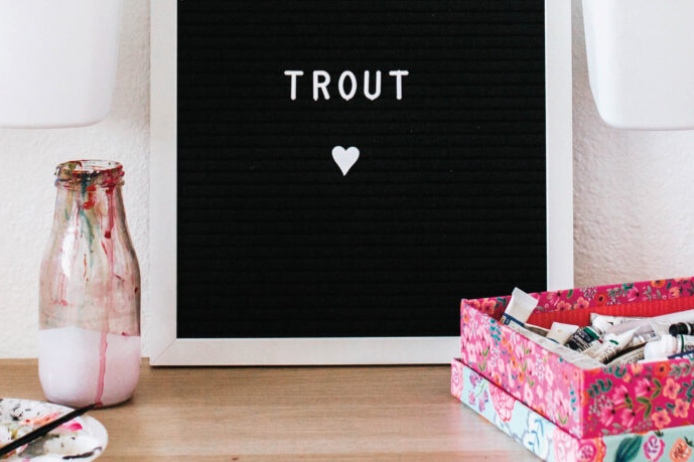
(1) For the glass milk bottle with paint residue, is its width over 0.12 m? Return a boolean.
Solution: False
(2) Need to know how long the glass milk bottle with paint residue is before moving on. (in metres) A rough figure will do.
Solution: 0.14 m.
